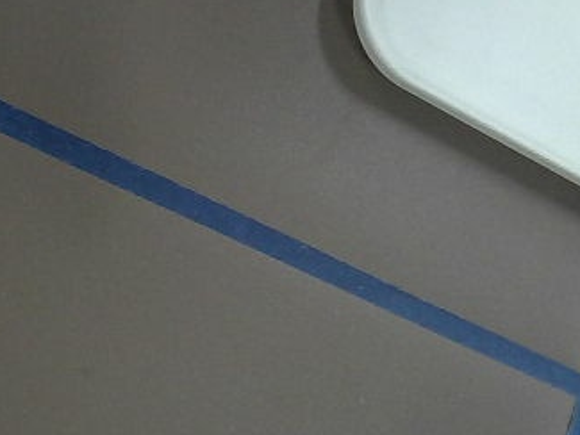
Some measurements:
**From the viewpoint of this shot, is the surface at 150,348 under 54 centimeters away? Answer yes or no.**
yes

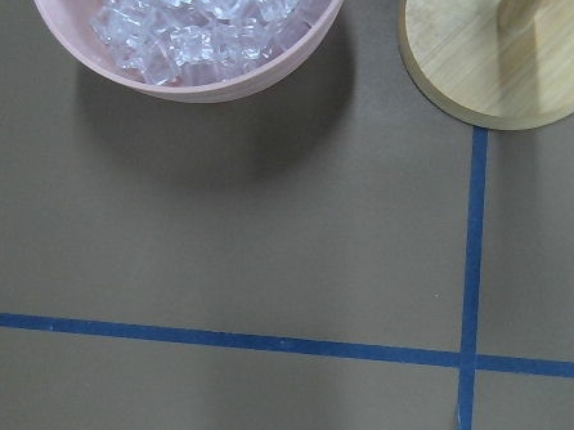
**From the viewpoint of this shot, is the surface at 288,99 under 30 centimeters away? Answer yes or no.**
no

